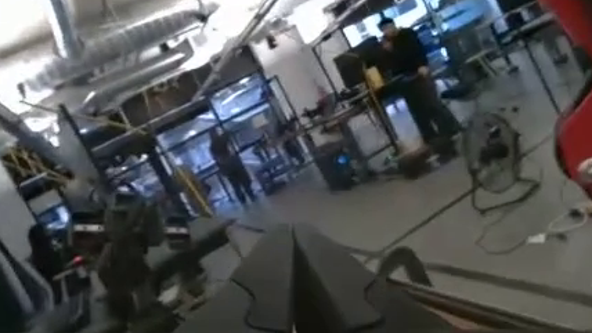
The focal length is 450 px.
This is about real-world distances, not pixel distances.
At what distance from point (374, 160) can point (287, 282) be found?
5.378 metres

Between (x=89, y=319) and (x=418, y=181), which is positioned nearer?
(x=89, y=319)

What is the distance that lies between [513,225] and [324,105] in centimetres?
306.9

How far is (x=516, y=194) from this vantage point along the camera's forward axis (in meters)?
3.176

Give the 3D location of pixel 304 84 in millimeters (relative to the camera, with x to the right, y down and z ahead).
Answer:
(94, -986, 5472)

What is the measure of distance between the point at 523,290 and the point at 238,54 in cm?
418.7

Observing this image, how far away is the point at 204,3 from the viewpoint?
15.561ft

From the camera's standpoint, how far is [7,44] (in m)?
3.891

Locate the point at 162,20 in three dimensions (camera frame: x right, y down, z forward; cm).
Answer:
(-141.6, -155.2, 461.7)

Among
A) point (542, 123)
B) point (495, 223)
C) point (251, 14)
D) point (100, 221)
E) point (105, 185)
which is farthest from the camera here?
point (251, 14)

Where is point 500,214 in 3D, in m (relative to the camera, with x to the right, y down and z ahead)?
(1.299, 0.311, 3.024)

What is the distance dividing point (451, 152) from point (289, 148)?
1824 mm

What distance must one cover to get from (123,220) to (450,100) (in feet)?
15.482

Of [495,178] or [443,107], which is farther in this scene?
[443,107]

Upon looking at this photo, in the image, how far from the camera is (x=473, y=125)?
3365 millimetres

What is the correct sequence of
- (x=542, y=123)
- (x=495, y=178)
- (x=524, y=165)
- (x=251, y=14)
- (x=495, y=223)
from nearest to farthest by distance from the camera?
(x=495, y=223) → (x=495, y=178) → (x=524, y=165) → (x=542, y=123) → (x=251, y=14)

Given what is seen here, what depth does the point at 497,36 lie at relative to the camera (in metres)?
4.852

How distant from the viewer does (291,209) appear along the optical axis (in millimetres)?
5605

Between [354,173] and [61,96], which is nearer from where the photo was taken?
[61,96]

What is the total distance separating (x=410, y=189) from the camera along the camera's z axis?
4.422 m

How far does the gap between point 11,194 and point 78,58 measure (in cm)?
171.3

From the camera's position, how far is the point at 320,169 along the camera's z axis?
5.562m

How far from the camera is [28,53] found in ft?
13.450
